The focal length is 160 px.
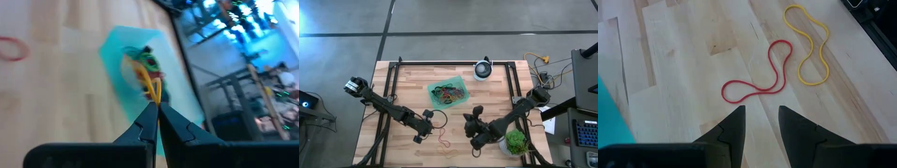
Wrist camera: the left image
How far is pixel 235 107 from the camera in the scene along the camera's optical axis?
278.7cm

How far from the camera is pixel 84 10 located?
335mm

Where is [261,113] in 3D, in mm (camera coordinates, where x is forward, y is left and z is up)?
(2478, -1750, -466)

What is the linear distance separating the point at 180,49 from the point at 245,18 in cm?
345.5

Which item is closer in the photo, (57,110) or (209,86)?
(57,110)

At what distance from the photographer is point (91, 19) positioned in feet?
1.112

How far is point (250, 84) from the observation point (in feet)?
9.035

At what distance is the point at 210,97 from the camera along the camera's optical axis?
2952mm

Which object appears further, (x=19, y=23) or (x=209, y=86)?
(x=209, y=86)

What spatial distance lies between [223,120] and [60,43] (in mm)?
2754

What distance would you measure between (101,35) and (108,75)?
0.097 meters

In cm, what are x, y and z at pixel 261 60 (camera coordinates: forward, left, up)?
(348.8, -244.0, 52.6)

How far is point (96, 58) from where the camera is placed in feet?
1.015

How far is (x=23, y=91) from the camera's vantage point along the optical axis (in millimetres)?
199

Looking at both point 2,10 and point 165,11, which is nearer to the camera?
point 2,10

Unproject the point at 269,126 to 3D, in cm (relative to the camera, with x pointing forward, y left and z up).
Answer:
(237.5, -180.0, -62.7)

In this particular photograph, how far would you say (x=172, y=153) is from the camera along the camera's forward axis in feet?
0.253

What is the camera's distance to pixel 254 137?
7.374 feet

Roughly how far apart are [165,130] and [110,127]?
208 mm

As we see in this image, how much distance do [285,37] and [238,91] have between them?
5.175ft

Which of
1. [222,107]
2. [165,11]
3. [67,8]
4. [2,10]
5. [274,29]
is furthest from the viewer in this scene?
[274,29]

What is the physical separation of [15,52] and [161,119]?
0.759 feet

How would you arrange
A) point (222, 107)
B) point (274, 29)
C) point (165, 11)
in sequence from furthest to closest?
point (274, 29) > point (222, 107) > point (165, 11)
